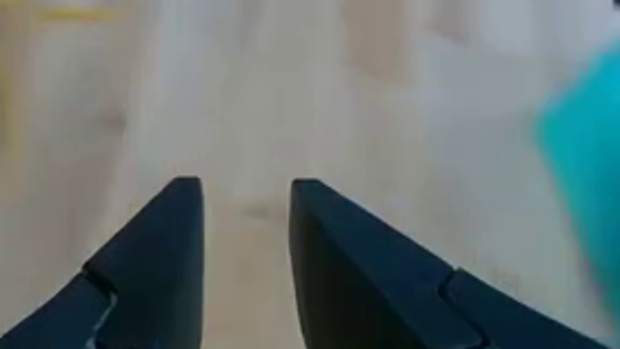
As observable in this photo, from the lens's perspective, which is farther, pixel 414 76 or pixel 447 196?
pixel 414 76

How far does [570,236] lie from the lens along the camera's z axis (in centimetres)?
38.3

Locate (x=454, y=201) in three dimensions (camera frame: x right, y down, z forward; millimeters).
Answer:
(65, 11, 354)

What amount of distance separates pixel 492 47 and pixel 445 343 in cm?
37.6

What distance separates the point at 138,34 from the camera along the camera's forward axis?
0.993ft

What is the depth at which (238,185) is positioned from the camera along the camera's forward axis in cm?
29.6

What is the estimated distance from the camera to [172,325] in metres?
0.066

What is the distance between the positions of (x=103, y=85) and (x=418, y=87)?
0.166 m

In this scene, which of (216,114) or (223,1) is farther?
(223,1)

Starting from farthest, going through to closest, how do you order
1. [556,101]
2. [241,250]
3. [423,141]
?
[556,101], [423,141], [241,250]

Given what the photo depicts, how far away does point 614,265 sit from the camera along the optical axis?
0.369 metres

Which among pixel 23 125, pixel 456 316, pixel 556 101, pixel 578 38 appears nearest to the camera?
pixel 456 316

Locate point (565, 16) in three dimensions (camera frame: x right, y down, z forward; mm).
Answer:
(157, -100, 474)

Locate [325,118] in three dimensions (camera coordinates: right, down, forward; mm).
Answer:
(6, -26, 336)

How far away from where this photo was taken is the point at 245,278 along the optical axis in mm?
281

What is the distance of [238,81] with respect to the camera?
320 mm

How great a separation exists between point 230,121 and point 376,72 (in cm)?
9.3

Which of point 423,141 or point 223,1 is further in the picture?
point 423,141

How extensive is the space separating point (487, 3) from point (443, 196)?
0.484 ft

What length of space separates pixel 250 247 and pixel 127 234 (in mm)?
204

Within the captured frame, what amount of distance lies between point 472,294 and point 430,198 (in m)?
0.273

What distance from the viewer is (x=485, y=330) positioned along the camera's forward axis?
6.9 centimetres

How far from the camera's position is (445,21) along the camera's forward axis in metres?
0.412
